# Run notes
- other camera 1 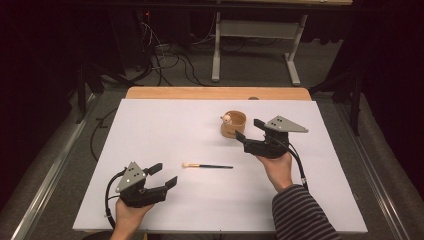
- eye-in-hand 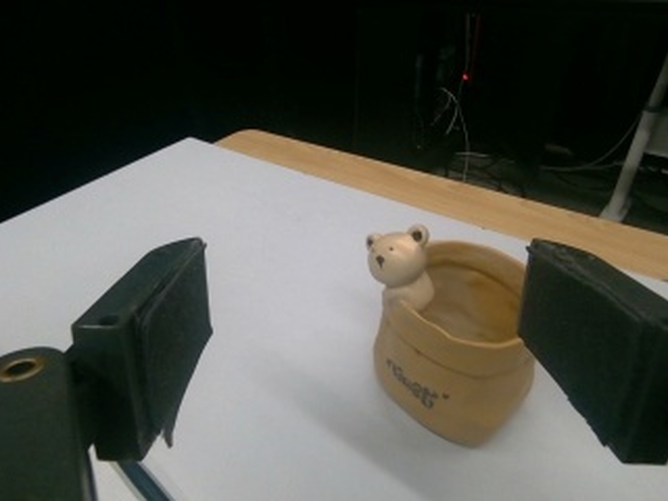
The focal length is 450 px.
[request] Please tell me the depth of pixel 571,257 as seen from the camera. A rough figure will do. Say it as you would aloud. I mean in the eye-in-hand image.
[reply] Ninety millimetres
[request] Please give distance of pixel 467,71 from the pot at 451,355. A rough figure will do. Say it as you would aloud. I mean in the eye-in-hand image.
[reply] One thousand eight hundred sixty-one millimetres
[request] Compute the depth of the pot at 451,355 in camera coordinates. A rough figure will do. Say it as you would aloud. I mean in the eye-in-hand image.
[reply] One hundred ninety-five millimetres
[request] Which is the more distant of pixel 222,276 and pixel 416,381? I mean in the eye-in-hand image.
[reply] Pixel 222,276
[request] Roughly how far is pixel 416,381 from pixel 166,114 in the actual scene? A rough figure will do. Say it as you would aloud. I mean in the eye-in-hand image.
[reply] Seven hundred eighty-eight millimetres
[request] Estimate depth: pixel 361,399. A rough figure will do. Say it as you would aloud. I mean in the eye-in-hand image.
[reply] Two hundred sixty millimetres
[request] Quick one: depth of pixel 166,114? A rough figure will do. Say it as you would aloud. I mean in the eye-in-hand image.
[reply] Eight hundred forty-five millimetres
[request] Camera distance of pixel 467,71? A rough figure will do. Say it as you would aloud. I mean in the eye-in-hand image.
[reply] One thousand eight hundred twenty-five millimetres
